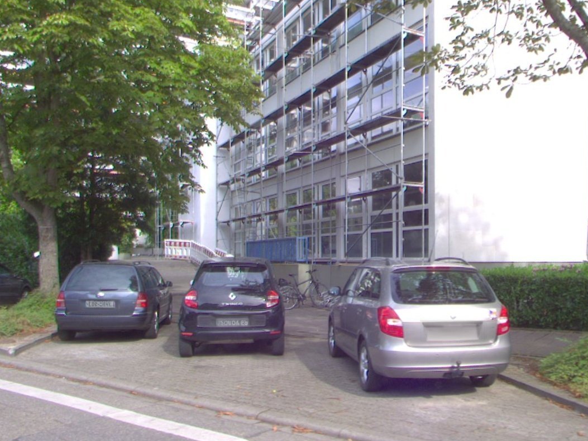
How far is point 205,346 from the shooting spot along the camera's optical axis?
32.1ft

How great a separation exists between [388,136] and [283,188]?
8447 mm

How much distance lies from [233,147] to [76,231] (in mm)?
11625

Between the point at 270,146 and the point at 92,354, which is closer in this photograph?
the point at 92,354

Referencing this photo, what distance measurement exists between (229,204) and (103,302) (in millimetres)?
21499

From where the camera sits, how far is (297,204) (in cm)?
2494

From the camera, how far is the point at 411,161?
15.9m

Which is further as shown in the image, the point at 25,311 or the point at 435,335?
the point at 25,311

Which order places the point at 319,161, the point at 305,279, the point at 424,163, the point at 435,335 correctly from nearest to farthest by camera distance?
the point at 435,335, the point at 424,163, the point at 305,279, the point at 319,161

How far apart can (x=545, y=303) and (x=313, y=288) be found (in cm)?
735

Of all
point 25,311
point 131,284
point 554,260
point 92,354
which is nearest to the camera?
point 92,354

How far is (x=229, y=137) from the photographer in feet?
104

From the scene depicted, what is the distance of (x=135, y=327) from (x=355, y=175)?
34.8 ft

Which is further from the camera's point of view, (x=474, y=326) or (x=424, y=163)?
(x=424, y=163)

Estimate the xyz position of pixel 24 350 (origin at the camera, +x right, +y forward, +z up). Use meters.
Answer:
(-4.28, 9.38, -2.03)

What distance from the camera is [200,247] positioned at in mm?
28278

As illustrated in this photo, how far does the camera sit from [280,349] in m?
8.72

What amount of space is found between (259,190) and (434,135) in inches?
546

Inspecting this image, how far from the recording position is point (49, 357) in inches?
352

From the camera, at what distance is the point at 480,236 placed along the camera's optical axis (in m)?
15.2

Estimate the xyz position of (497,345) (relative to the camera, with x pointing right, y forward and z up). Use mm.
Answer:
(2170, 5583, -1286)

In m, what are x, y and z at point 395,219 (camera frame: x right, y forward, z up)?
(3.11, 16.61, 0.04)

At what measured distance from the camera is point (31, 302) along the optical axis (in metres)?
14.2
